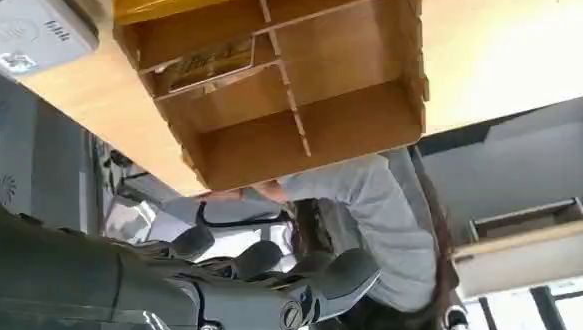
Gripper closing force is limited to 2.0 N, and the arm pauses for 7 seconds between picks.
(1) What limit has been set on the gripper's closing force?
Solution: The gripper's closing force is limited to 2.0 N.
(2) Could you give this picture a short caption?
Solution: Robot hand near a wooden compartment box
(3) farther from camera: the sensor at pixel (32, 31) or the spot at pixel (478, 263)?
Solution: The spot at pixel (478, 263)
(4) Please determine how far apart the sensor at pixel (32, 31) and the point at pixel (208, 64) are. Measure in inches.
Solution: 5.9 inches
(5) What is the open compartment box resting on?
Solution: The box is resting on a light wooden tabletop.
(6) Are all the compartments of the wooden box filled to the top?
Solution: No, some are empty.
